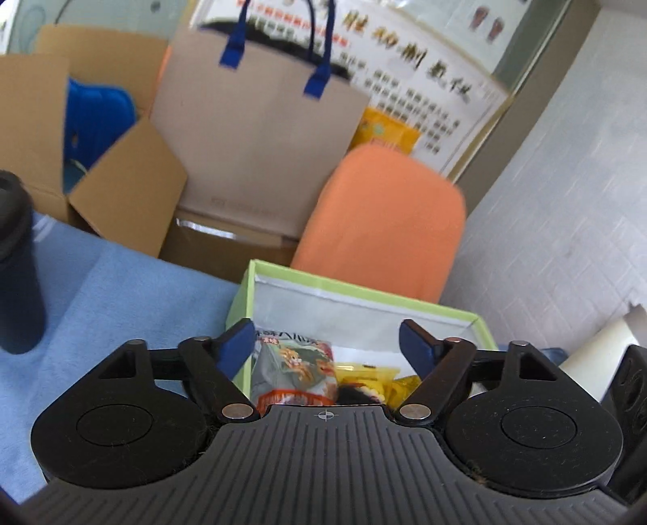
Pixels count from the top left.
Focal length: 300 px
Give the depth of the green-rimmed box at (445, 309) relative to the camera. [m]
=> Roughly 0.314 m.
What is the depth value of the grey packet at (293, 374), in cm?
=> Approximately 20.8 cm.
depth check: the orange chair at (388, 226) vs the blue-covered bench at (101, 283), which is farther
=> The orange chair is farther.
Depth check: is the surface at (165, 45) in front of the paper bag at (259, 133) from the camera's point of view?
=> yep
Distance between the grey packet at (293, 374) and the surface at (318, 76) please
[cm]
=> Just about 53.0 cm.
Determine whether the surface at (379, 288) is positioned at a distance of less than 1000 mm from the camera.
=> yep
